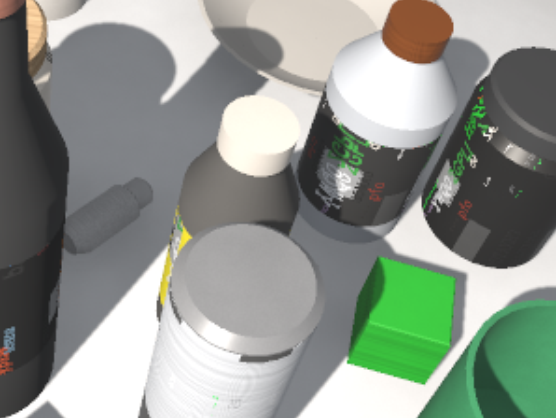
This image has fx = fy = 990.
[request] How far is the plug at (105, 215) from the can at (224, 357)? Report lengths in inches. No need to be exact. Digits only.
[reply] 7
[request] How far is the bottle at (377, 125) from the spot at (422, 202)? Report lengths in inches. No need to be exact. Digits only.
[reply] 4
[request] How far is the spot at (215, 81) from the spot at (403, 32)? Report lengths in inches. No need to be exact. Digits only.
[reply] 7
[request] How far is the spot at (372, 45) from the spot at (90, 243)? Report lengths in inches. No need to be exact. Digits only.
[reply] 6
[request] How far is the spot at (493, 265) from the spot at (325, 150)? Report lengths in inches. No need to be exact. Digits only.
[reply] 4
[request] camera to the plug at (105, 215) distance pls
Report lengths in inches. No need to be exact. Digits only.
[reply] 19
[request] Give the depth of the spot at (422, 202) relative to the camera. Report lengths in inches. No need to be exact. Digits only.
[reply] 21
